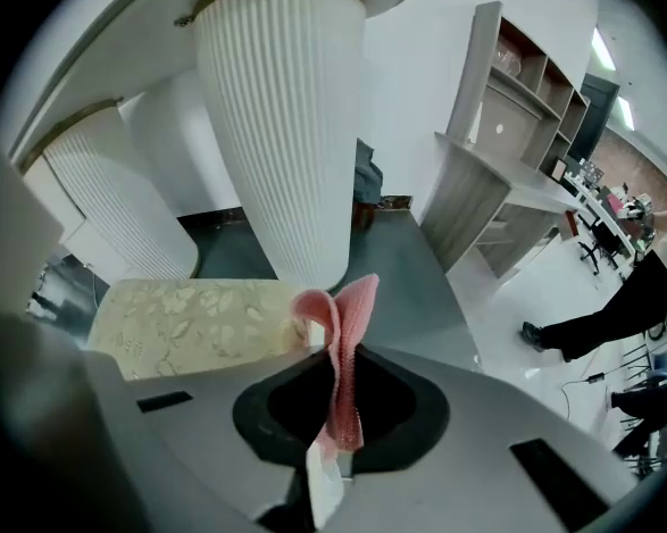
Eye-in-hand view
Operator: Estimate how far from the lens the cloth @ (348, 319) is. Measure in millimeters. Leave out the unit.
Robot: 98
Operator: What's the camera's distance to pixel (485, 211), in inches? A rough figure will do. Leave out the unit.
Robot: 19
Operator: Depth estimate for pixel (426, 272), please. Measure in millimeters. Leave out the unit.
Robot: 670
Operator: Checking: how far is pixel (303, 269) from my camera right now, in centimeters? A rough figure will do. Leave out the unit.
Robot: 49
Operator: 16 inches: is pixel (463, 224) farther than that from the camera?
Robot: yep
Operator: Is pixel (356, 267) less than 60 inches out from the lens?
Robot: yep
